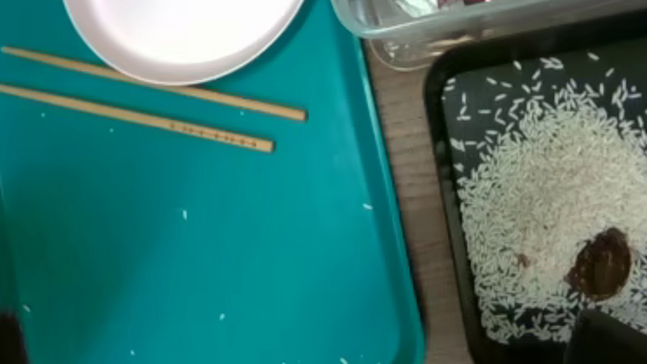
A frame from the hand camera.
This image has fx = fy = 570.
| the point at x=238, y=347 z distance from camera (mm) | 385 |
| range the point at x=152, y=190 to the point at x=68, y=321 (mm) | 118 |
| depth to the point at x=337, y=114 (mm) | 362 |
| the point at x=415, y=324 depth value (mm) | 349 |
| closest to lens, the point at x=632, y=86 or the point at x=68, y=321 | point at x=632, y=86 |
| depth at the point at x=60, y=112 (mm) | 403 |
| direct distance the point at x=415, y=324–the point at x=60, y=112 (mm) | 288 |
